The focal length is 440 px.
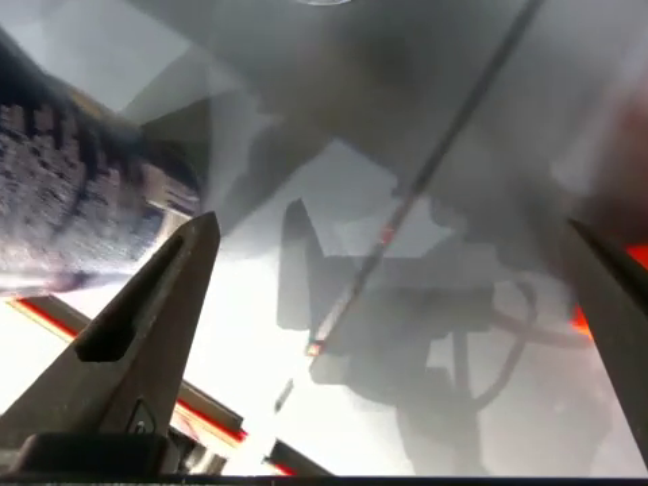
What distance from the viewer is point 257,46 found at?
8.24 inches

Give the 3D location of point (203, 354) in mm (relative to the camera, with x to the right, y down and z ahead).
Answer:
(-50, 47, 193)

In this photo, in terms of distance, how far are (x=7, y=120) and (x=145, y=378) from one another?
0.055 m

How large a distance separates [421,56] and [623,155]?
107mm

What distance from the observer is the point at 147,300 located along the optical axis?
0.309ft

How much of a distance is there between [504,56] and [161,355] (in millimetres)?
203

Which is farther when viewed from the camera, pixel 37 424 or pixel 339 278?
pixel 339 278

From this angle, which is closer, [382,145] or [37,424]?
[37,424]

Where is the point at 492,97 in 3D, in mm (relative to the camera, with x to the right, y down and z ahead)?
(81, -70, 208)

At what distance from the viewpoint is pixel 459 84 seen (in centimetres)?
20.8

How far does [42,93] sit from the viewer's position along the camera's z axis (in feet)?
0.321

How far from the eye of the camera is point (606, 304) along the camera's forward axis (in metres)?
0.095

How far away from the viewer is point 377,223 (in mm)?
200

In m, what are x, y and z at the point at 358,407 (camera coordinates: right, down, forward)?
(0.015, 0.069, 0.189)

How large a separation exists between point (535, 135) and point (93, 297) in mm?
211

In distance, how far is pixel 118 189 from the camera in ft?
0.440

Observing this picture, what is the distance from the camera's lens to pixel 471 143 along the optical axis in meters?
0.205

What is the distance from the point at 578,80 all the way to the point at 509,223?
80 mm

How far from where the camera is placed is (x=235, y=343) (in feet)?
0.633

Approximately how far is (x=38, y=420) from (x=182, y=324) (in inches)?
1.39

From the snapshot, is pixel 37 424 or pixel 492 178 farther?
pixel 492 178
